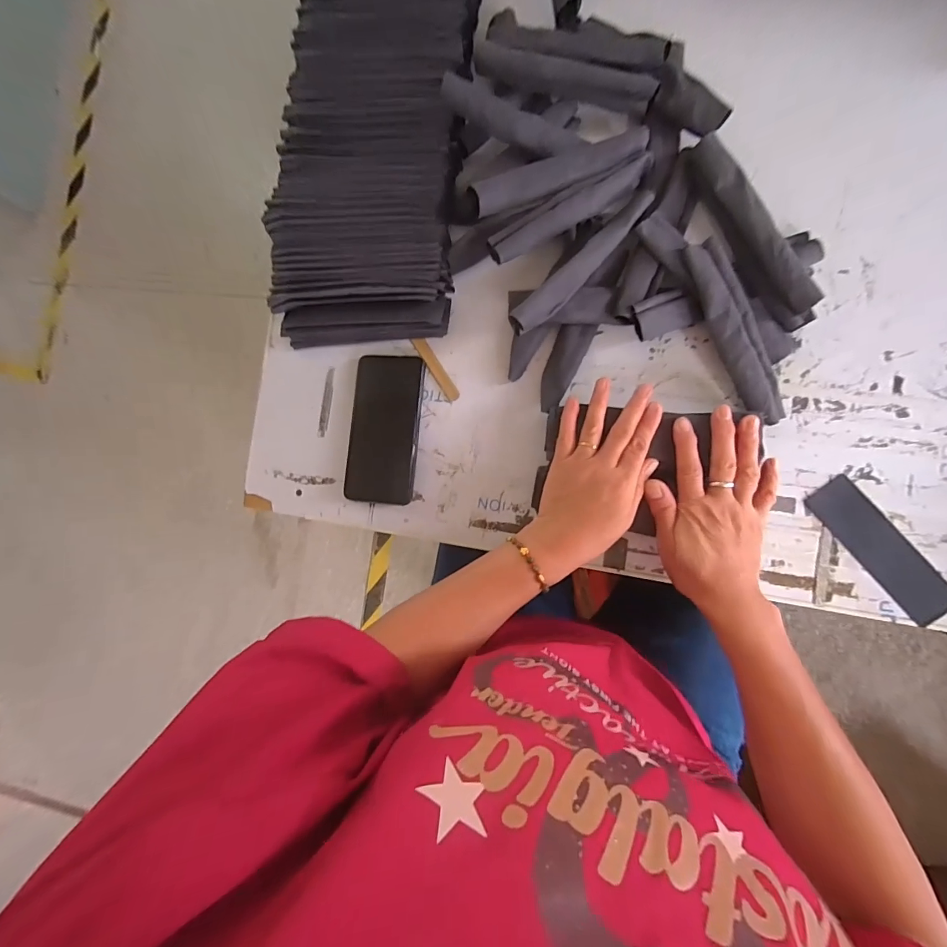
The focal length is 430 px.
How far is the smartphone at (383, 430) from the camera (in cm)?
47.9
